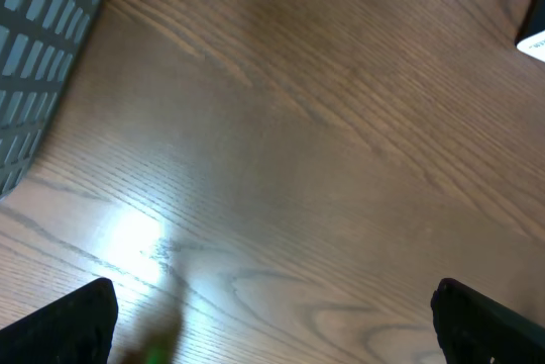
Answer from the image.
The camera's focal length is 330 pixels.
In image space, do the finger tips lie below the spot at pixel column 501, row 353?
No.
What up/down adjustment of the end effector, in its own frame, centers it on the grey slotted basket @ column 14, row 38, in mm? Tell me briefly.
Shift 64 mm up.
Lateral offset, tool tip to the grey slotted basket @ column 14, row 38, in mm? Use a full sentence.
I need to move sideways to line up with the grey slotted basket @ column 14, row 38, and the move is 151 mm to the left.
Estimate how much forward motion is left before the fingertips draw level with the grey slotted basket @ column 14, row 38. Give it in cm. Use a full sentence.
Depth-wise, along the approach, the grey slotted basket @ column 14, row 38 lies in front of the fingers by 13.7 cm.
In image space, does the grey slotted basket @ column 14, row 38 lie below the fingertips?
No.
